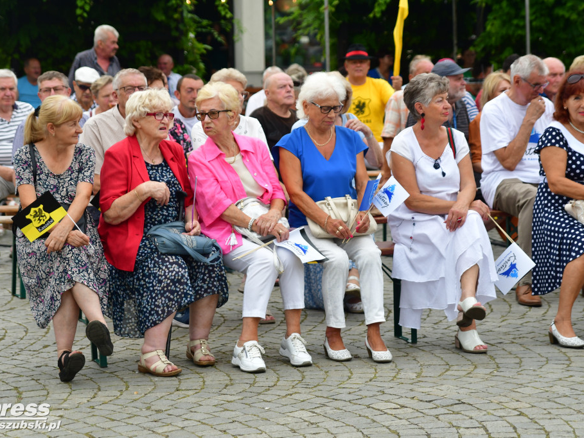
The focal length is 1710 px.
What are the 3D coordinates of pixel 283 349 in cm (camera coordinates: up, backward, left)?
(-79, -1037, 5)

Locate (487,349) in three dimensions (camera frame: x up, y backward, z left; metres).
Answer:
(-0.80, -10.48, -1.20)

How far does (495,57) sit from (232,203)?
1437 cm

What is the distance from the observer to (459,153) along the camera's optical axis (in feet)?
36.6

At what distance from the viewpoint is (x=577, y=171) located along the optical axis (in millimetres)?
11513

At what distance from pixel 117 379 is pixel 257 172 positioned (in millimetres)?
1984

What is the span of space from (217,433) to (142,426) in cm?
43

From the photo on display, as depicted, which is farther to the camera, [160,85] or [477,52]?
[477,52]

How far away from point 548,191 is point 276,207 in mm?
2037

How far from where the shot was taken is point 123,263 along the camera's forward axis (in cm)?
995

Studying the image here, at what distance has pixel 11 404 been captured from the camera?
8.83 m

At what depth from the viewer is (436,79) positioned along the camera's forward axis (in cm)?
1091

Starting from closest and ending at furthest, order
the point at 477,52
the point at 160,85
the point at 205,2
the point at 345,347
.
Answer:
1. the point at 345,347
2. the point at 160,85
3. the point at 477,52
4. the point at 205,2

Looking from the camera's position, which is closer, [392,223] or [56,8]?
[392,223]

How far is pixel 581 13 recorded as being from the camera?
23.0 m

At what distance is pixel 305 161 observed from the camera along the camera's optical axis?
10852 millimetres

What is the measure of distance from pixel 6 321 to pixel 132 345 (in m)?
1.68

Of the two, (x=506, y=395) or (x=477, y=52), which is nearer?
(x=506, y=395)

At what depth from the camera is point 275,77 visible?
14.1 meters

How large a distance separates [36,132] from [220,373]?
183 centimetres

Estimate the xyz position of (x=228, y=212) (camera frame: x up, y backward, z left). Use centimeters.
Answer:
(4, -1058, 39)

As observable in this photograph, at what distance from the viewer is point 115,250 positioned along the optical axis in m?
10.1

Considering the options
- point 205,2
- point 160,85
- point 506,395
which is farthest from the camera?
point 205,2
